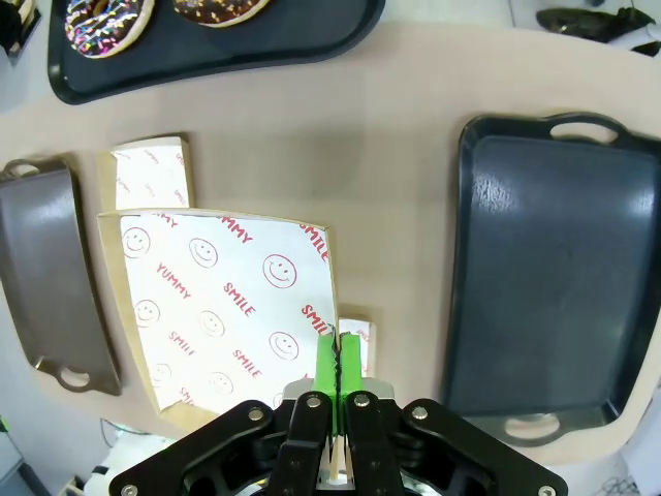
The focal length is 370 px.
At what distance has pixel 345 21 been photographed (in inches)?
12.82

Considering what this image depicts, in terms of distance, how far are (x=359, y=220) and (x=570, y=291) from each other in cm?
26.0

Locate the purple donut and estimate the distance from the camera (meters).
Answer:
(101,23), 0.324 meters

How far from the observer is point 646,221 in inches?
12.88

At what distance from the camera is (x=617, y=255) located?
13.64 inches

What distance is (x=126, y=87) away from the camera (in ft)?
1.255

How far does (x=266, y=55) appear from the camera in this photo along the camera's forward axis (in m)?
0.351

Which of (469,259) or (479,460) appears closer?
(479,460)

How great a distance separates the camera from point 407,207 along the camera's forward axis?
380mm

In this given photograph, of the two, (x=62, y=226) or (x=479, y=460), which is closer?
(x=479, y=460)

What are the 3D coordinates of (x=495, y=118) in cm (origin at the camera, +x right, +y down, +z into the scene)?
(15.5, -13.1, 31.3)

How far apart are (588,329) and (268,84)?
0.471m

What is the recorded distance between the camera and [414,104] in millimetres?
347

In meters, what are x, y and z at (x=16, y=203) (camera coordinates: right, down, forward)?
(-0.547, -0.093, 0.476)

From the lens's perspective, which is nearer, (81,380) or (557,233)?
(557,233)

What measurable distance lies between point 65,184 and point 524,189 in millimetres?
600

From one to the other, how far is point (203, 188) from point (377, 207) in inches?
7.85

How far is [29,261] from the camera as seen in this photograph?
0.505 m
